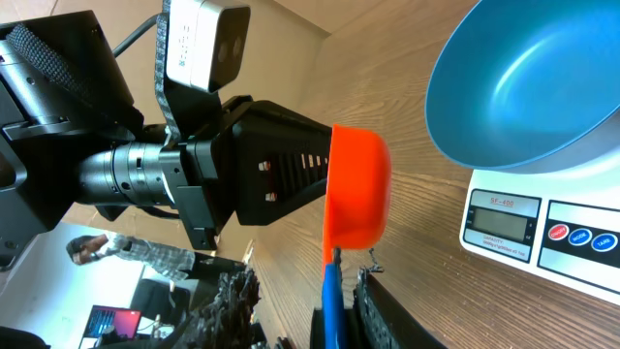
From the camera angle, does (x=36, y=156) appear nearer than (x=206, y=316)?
No

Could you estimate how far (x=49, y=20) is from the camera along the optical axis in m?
0.15

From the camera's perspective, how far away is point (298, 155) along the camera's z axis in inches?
7.19

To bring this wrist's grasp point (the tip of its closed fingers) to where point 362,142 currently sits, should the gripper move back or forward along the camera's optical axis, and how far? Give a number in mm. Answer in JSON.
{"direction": "forward", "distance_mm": 56}

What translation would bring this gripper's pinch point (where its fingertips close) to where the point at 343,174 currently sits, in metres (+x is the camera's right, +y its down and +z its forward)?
(0.016, -0.034, 0.048)

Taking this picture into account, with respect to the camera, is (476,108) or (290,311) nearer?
(476,108)

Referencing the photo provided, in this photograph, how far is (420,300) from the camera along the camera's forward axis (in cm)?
36.4

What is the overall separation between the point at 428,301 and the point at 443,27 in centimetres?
39.6

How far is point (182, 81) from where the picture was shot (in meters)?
0.16

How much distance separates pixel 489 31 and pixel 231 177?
0.27m

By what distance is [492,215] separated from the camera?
0.30 m

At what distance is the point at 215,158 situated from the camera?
6.09 inches

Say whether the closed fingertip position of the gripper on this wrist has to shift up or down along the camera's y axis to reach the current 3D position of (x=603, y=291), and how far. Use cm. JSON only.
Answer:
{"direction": "down", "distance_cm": 4.7}

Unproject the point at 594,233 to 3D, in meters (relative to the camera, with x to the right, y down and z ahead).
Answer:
(0.207, 0.044, 0.225)

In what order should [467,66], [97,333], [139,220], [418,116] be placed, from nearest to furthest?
[467,66] → [418,116] → [139,220] → [97,333]

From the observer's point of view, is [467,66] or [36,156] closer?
[36,156]

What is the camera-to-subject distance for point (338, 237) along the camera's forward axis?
14.9 cm

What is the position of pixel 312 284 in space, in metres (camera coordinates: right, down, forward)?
(0.009, 0.210, 0.591)

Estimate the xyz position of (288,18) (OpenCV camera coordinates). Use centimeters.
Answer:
(-5.7, -46.0, 93.6)

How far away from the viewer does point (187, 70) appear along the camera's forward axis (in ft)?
0.50

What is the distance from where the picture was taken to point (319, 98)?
0.86m

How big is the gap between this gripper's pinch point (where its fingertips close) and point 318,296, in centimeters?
50.3

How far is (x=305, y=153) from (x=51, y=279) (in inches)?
156.23

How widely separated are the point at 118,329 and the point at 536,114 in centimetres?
297.6

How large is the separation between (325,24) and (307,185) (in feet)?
2.75

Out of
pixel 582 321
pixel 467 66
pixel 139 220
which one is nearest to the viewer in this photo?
pixel 582 321

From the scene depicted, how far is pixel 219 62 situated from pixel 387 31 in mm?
571
